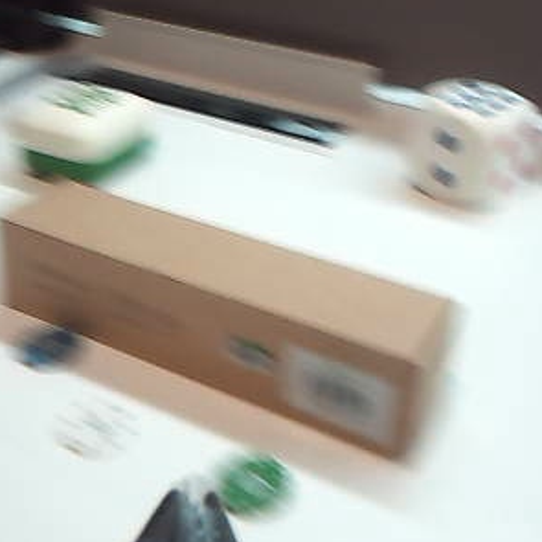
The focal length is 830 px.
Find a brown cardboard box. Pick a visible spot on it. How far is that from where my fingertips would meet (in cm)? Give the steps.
Where the fingertips would meet: pixel (191, 493), depth ≈ 9.6 cm
Brown cardboard box: pixel (335, 346), depth ≈ 42.9 cm
Ahead = object depth - fingertip depth = 42.9 - 9.6 = 33.3 cm
Right of the fingertips ≈ 4.3 cm
Down from the fingertips ≈ 5.4 cm
Straight-line distance = √(ahead² + right² + down²) = √(33.3² + 4.3² + 5.4²) = 34.0 cm
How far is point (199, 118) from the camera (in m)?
0.839
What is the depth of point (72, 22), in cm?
105.9
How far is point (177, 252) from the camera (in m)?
0.494
